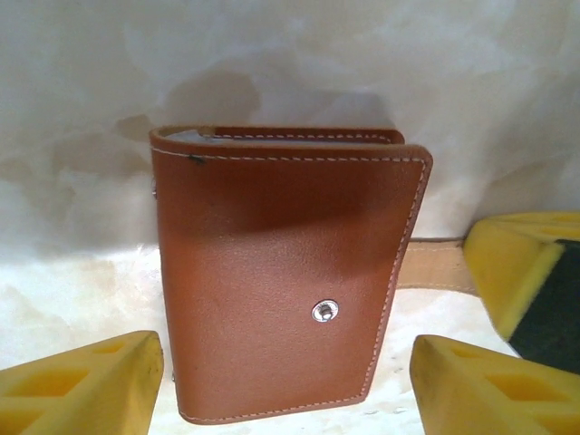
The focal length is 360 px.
How wide is the card holder from the gripper's point of view?
A. 0.042 m
B. 0.123 m
C. 0.025 m
D. 0.072 m
D

Give me the depth of the little metal snap stud.
A. 0.053 m
B. 0.239 m
C. 0.025 m
D. 0.112 m
D

How far off is the little metal snap stud at (324, 311) from the card holder at (272, 273)? Answer in meters.
0.023 m

